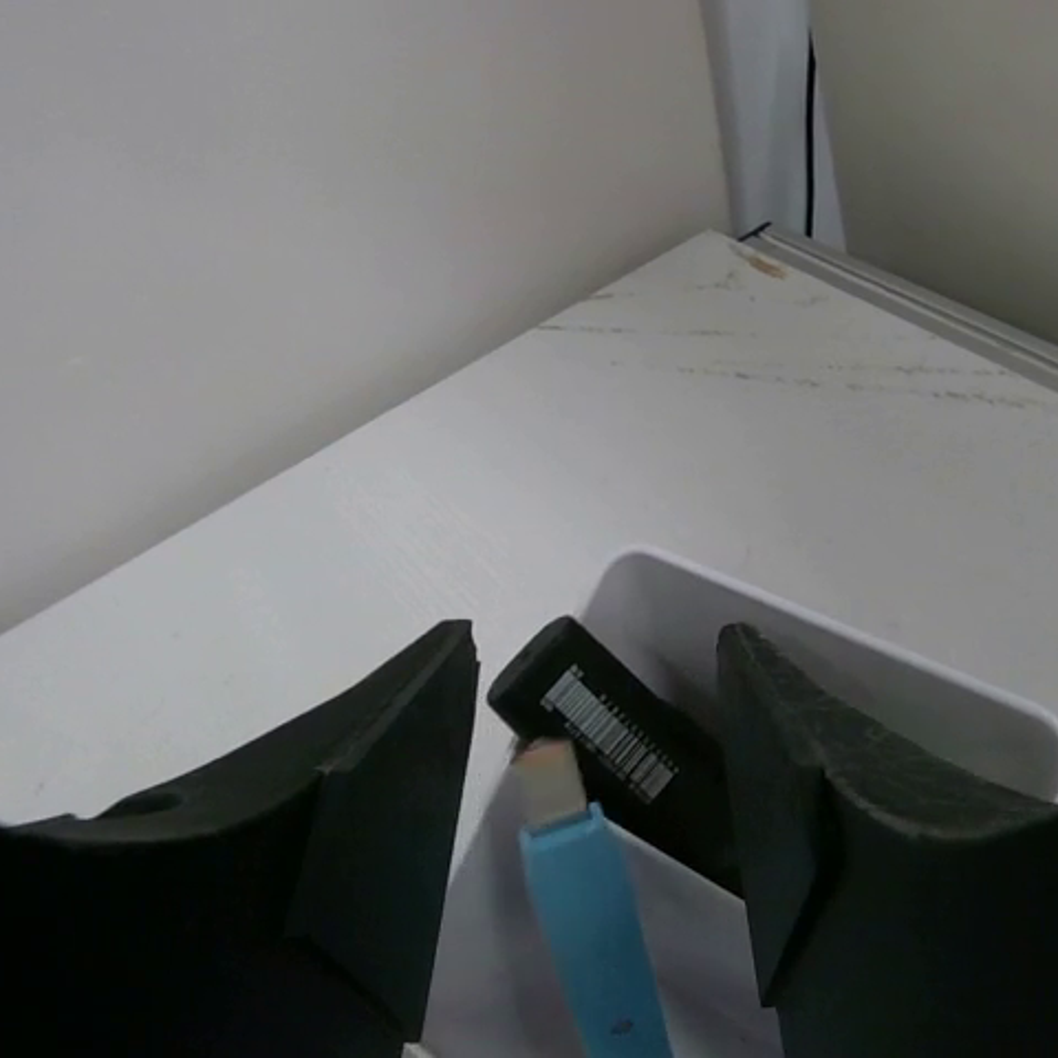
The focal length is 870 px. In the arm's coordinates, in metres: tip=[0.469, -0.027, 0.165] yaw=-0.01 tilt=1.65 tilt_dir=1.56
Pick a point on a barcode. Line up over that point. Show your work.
Barcode: at (627, 743)
Going straight down, the gripper lands at: (616, 727)
Offset right in the picture ≈ 0.002 m
Offset up in the picture ≈ -0.001 m
Picture right, in the arm's axes = (cos(yaw), sin(yaw)) = (cos(-0.01), sin(-0.01)) = (1.000, -0.010)
Picture up, in the arm's axes = (-sin(yaw), cos(yaw)) = (0.010, 1.000)
Move = offset right * picture right + offset up * picture up = 0.002 * (1.000, -0.010) + (-0.001) * (0.010, 1.000) = (0.002, -0.001) m
Goal = tip + move = (0.469, -0.027) + (0.002, -0.001) = (0.471, -0.028) m
Length of the move = sqrt(0.002^2 + (-0.001)^2) = 0.002 m
Lined up before moving (within 0.02 m)? 0.002 < 0.02, so yes
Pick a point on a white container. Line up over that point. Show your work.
White container: at (865, 673)
Going straight down, the gripper lands at: (616, 727)
Offset right in the picture ≈ 0.048 m
Offset up in the picture ≈ 0.002 m
Picture right, in the arm's axes = (cos(yaw), sin(yaw)) = (cos(-0.01), sin(-0.01)) = (1.000, -0.010)
Picture up, in the arm's axes = (-sin(yaw), cos(yaw)) = (0.010, 1.000)
Move = offset right * picture right + offset up * picture up = 0.048 * (1.000, -0.010) + 0.002 * (0.010, 1.000) = (0.048, 0.002) m
Goal = tip + move = (0.469, -0.027) + (0.048, 0.002) = (0.517, -0.025) m
Length of the move = sqrt(0.048^2 + 0.002^2) = 0.048 m
Lined up before moving (within 0.02 m)? 0.048 >= 0.02, so no
